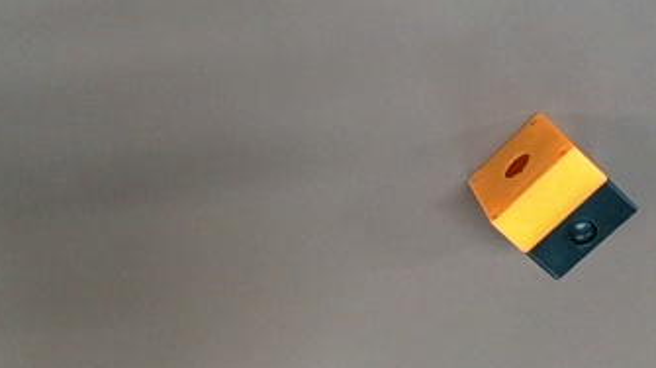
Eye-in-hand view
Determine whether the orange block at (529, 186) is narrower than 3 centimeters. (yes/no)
no
